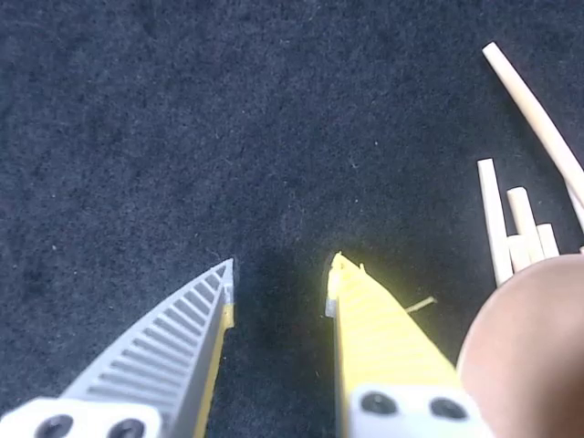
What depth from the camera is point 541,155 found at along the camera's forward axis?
5.79 inches

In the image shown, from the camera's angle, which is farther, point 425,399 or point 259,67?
point 259,67

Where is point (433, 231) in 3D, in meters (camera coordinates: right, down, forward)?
(0.051, 0.004, 0.147)

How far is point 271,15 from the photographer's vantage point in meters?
0.14

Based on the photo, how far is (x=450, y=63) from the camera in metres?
0.14

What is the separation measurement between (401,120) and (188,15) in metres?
0.08

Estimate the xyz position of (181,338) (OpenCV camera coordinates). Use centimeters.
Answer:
(-2.5, 2.7, 9.3)

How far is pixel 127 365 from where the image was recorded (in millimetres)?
84

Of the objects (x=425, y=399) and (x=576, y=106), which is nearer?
(x=425, y=399)

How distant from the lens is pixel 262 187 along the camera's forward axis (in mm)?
142

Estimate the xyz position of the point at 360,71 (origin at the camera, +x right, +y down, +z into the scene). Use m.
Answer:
(0.024, -0.051, 0.142)

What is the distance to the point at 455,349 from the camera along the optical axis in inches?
5.88

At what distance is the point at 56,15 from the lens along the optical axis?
0.441 ft

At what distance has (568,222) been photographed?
0.15 m

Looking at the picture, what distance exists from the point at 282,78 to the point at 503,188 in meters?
0.09

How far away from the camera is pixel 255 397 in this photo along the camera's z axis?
14.5cm

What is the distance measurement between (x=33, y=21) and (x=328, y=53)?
0.320 ft

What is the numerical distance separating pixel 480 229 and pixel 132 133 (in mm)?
125

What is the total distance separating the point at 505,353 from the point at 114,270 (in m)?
0.14

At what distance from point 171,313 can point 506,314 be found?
10.9 cm
